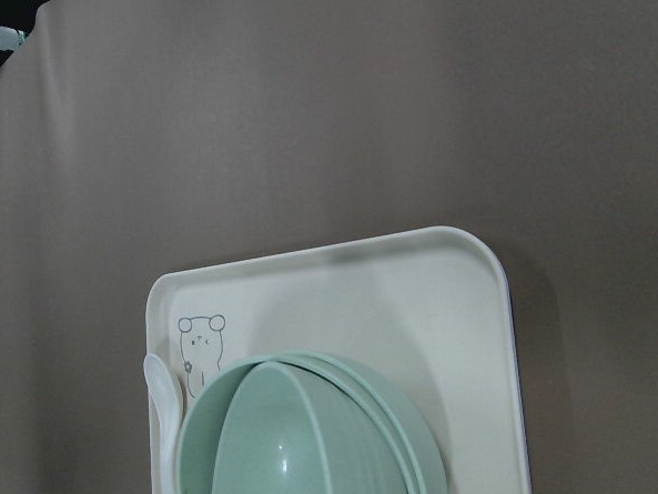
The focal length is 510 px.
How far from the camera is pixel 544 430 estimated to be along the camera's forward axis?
0.23 m

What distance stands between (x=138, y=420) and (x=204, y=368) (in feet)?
0.37

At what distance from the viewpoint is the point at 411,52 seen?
28.9 cm

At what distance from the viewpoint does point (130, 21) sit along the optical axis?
0.49m

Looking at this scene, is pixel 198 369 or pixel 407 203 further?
pixel 198 369

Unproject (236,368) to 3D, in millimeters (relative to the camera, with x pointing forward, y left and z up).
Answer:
(260, 47, -62)

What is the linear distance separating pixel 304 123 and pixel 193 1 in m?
0.18

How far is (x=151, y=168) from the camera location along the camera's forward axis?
0.46 m

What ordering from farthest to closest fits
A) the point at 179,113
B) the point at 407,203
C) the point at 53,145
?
1. the point at 53,145
2. the point at 179,113
3. the point at 407,203

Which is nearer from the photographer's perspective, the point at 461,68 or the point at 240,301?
the point at 461,68

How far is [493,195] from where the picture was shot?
10.05 inches

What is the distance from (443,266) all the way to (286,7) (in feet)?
0.71

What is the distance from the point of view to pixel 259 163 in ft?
1.20

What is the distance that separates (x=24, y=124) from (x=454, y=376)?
641 millimetres

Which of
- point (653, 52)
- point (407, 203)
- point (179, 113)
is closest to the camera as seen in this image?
point (653, 52)

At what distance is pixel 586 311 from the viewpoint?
0.23 m

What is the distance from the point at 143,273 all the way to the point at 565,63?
0.37m

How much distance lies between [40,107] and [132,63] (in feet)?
0.70

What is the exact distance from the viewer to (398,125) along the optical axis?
292mm

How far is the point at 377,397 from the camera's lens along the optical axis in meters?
0.23

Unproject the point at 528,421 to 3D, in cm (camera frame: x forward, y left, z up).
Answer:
(24.0, -9.3, -8.1)

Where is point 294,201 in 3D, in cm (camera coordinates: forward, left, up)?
(34.3, 2.3, 3.0)
